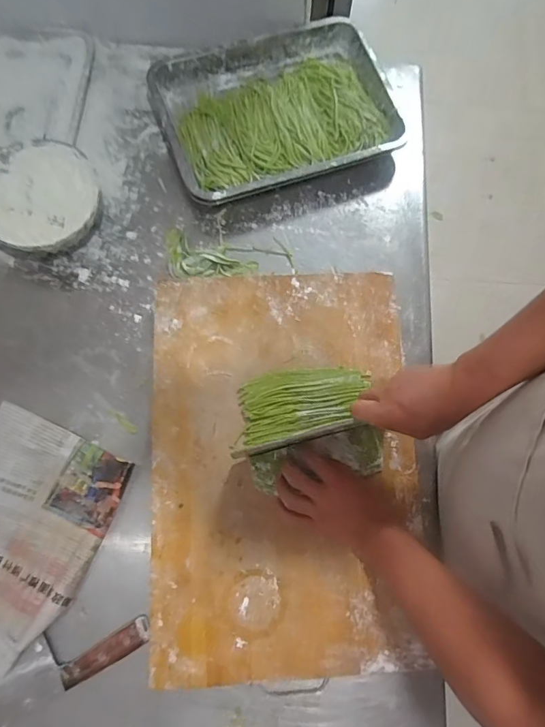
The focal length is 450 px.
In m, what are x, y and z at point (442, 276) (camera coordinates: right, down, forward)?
(0.614, -0.291, 1.648)

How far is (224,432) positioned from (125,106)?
0.621 meters

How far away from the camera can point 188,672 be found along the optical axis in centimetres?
51.6

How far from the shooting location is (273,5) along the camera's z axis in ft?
2.819

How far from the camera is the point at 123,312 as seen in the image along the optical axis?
2.336ft

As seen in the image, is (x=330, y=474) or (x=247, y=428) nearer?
(x=330, y=474)

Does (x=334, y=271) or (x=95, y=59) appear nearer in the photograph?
(x=334, y=271)

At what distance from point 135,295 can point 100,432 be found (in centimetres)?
22.3

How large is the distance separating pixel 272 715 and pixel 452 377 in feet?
1.575

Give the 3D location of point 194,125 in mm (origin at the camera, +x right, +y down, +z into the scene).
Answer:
(-130, -383, 805)

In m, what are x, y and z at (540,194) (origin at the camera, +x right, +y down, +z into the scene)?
(1.039, -0.627, 1.795)

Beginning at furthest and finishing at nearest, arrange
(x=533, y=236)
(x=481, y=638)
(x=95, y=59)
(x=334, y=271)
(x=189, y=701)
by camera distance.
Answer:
(x=533, y=236) → (x=95, y=59) → (x=334, y=271) → (x=189, y=701) → (x=481, y=638)

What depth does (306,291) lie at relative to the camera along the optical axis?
704 millimetres

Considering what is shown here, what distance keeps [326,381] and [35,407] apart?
0.424m

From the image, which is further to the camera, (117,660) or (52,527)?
(52,527)

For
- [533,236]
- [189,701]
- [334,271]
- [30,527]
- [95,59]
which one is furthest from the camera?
[533,236]

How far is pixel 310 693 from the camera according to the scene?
529 millimetres

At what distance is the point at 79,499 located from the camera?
0.591 m

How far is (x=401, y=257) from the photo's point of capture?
75.7 cm

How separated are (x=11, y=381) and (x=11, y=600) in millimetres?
304

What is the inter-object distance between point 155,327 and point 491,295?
4.460 ft

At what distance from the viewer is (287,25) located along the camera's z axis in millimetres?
889

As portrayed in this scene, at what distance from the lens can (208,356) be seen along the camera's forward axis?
0.663 meters
